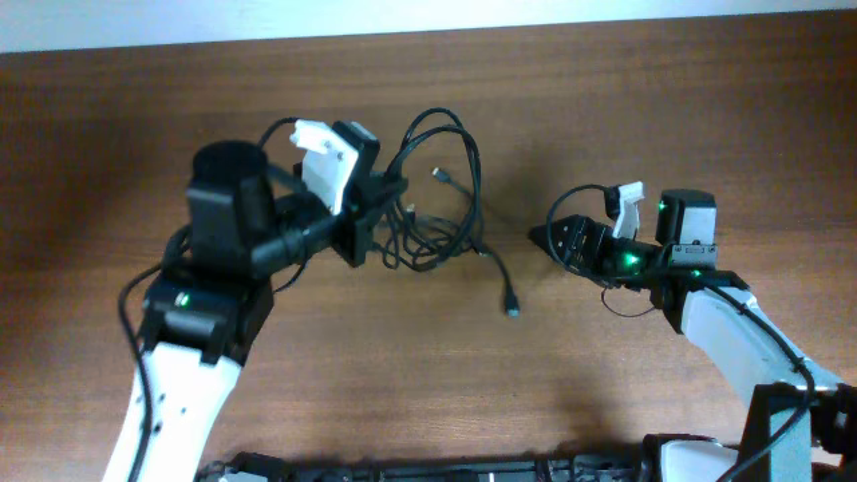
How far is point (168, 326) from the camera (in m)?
0.452
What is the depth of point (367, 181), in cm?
58.6
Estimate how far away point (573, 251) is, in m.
0.752
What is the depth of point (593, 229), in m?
0.763
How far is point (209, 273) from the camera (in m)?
0.505
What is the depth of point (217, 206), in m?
0.454
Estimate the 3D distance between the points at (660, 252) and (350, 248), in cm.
38.8
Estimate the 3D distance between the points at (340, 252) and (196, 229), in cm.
15.0
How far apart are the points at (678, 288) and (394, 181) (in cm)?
31.8
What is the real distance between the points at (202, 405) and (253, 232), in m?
0.139
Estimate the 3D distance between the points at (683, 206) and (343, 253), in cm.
37.7
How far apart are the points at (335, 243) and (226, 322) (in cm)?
15.0
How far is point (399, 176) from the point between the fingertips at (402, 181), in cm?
0.9
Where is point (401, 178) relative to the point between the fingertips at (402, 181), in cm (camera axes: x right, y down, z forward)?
-0.1, -0.1, -1.4
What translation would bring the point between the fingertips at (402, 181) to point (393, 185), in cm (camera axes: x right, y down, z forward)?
-0.8, 0.6, -2.2
